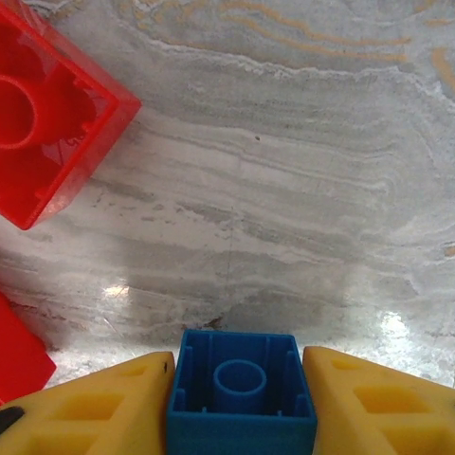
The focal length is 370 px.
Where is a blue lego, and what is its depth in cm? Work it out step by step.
Pixel: (241, 400)
Endpoints: (172, 392), (308, 392)
Size in pixels = 308 - 172 = 136 px
Actual size ≈ 2.9 cm
Depth = focal length * actual size / size in pixels = 370 * 2.9 / 136 = 7.9 cm
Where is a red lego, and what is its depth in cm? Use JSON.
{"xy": [5, 113], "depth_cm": 6.8}
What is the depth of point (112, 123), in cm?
7.1
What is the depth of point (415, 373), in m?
0.110
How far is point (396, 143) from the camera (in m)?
0.090
